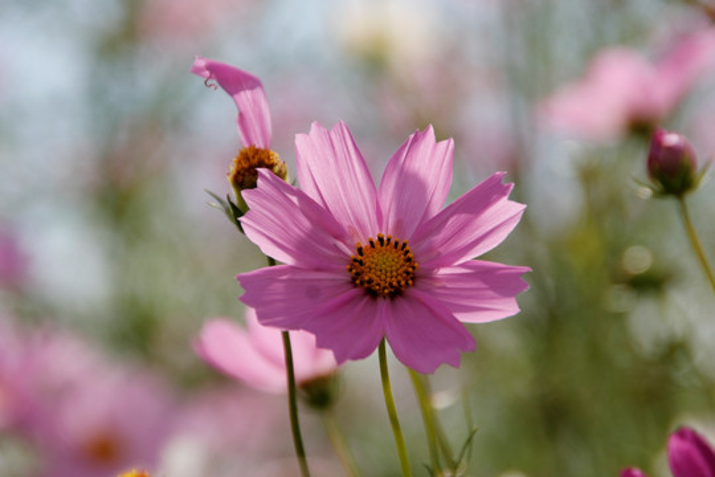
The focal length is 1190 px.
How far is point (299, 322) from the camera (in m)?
0.270
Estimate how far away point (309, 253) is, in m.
0.289
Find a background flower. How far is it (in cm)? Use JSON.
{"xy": [261, 353], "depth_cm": 35.3}
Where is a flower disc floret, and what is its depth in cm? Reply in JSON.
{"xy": [383, 266], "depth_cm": 30.3}
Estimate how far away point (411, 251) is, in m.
0.301
